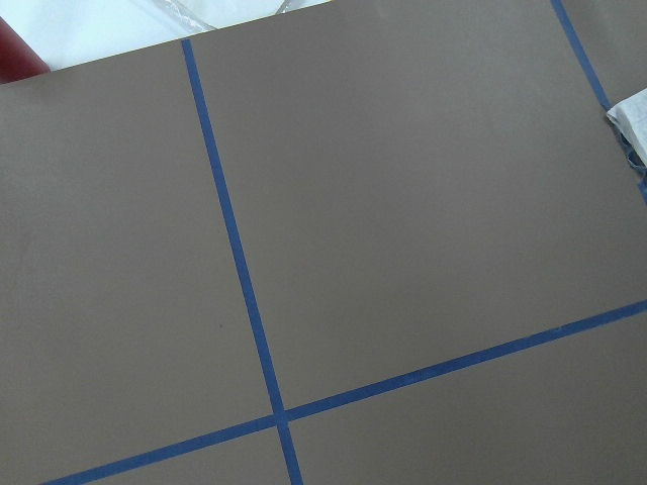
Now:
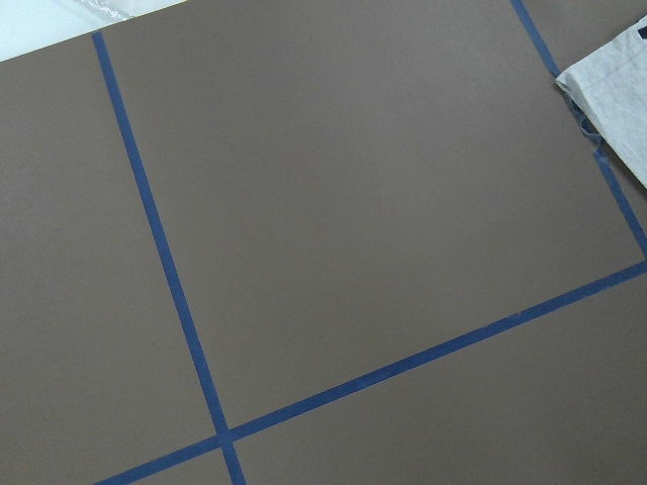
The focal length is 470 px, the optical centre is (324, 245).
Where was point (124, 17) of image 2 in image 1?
[204, 27]
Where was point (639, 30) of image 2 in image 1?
out of view
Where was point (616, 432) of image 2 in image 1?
[644, 445]
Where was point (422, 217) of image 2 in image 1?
[474, 231]
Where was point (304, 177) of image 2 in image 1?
[367, 185]
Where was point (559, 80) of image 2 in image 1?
[610, 113]
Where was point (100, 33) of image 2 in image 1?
[188, 41]
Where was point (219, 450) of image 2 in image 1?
[275, 428]
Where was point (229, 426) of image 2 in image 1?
[286, 408]
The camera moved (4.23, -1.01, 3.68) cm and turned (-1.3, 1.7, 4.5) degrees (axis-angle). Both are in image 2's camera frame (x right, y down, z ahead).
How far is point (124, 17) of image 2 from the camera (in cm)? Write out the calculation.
Match in image 1: (204, 27)
Lens distortion: small
Corrected for the turn = (204, 27) rotated by (1.3, -1.7, -4.5) degrees = (170, 23)
Parallax in x = 170 - 124 = 46 px
Pixels from centre = 170 - 324 = -154 px
Depth = (focal length × move right - pixels from centre × move ahead) / parallax = (470 × 4.23 - (-154) × 3.68) / 46 = (1988.1 - (-566.72)) / 46 = 2554.82 / 46 = 55.5 cm
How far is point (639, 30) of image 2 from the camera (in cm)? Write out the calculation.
Match in image 1: out of view, so can't triangulate
Depth by eye ≈ 46.0 cm
